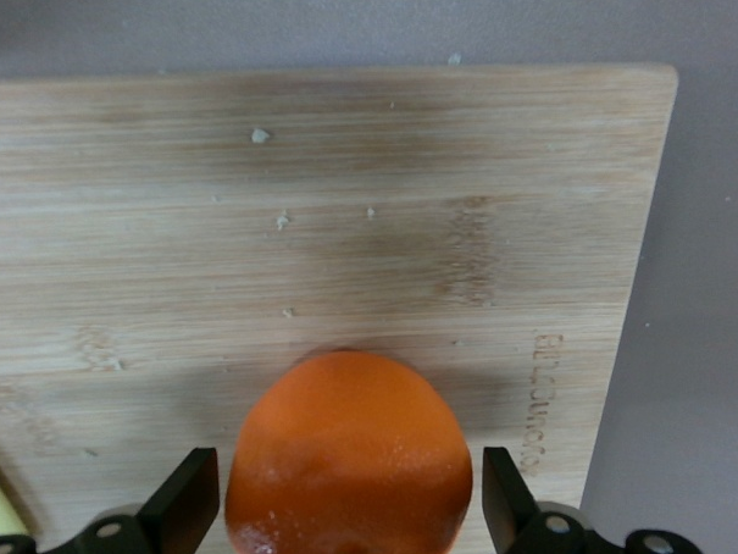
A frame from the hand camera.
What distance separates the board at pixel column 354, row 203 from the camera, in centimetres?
13.8 cm.

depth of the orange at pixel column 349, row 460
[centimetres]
12.1 cm.

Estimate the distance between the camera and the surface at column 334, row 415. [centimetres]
12.9 cm.

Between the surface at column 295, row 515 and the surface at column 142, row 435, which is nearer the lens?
The surface at column 295, row 515.

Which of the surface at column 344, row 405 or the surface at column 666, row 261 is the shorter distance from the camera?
The surface at column 344, row 405.

